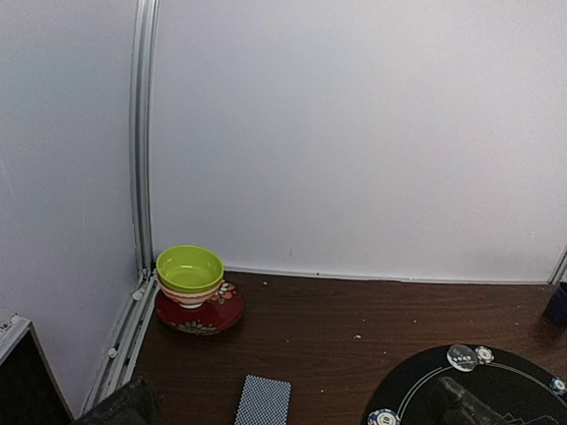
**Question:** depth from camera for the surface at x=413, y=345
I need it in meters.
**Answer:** About 0.527 meters from the camera.

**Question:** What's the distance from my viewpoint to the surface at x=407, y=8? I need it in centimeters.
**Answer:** 50.2 centimeters, roughly.

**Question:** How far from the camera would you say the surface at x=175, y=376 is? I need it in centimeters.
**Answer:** Looks like 41.2 centimeters.

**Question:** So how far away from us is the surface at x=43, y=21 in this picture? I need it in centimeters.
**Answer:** It's about 23.7 centimeters away.

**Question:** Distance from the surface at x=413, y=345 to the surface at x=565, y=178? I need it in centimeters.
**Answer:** Roughly 62.5 centimeters.

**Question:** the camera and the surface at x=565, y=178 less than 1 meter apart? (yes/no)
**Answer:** yes

